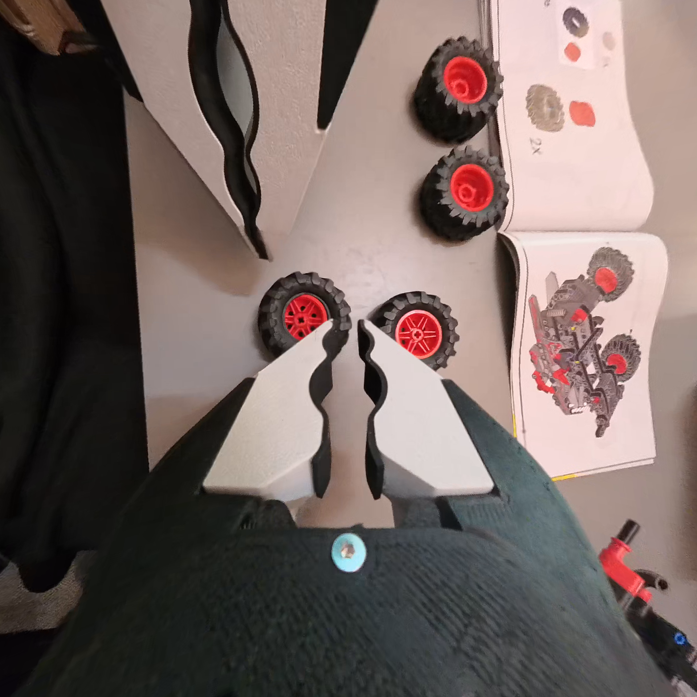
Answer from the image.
What distance is pixel (353, 307) from the camera at, in cm?
Answer:
~19.9 centimetres
Please report the distance between the lens and pixel (210, 576). (in cm)
Answer:
~4.7 centimetres
pixel (161, 466) further from lens than pixel (513, 193)
Answer:
nope
How far apart are pixel (513, 240) and pixel (558, 443) in real space, point to point, in cm?
Answer:
~15.7 centimetres
I want to know how far pixel (210, 576) is from pixel (513, 193). (in cm)
Answer:
~26.2 centimetres
Estimate, in the real 3D scene, the distance from pixel (353, 307) to pixel (161, 466). (in cm)
Answer:
~15.0 centimetres
Camera-to-pixel (509, 386) range, in cm?
Answer:
~21.9 centimetres
How far is pixel (558, 443) from me, looking through this camera, in cm?
Answer:
~22.5 centimetres
